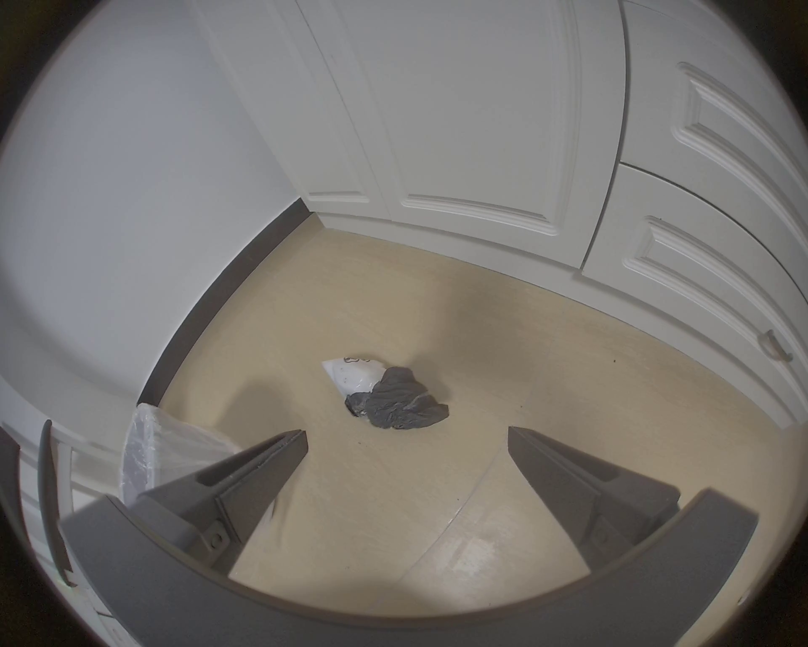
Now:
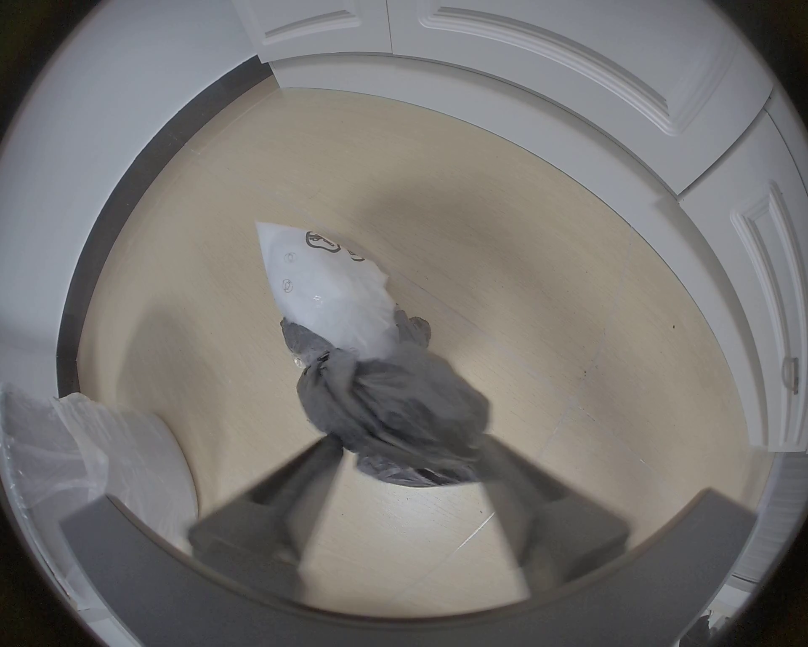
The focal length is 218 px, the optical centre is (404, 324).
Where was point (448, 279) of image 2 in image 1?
[433, 364]
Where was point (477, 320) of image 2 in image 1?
[449, 385]
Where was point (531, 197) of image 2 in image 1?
[484, 304]
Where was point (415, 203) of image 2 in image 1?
[415, 323]
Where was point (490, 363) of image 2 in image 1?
[456, 407]
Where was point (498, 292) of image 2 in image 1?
[460, 368]
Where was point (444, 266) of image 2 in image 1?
[431, 358]
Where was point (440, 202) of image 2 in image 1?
[429, 320]
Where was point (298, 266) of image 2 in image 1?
[358, 365]
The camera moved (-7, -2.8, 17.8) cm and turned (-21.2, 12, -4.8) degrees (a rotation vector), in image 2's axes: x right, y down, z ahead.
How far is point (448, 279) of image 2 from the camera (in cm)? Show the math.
Match in image 1: (433, 364)
Lens distortion: small
With the camera's turn undone = (433, 364) rotated by (21.2, -12, 4.8) degrees = (387, 283)
Disparity in x = 387 - 448 = -61 px
Pixels from centre = 387 - 404 = -17 px
Depth = (focal length · move right - pixels from centre · move ahead) / disparity = (218 · (-7) - (-17) · 17.8) / (-61) = (-1526 - (-302.6)) / (-61) = -1223.4 / (-61) = 20.1 cm
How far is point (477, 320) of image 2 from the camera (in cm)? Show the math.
Match in image 1: (449, 385)
Lens distortion: small
With the camera's turn undone = (449, 385) rotated by (21.2, -12, 4.8) degrees = (400, 304)
Disparity in x = 400 - 477 = -77 px
Pixels from centre = 400 - 404 = -4 px
Depth = (focal length · move right - pixels from centre · move ahead) / disparity = (218 · (-7) - (-4) · 17.8) / (-77) = (-1526 - (-71.2)) / (-77) = -1454.8 / (-77) = 18.9 cm
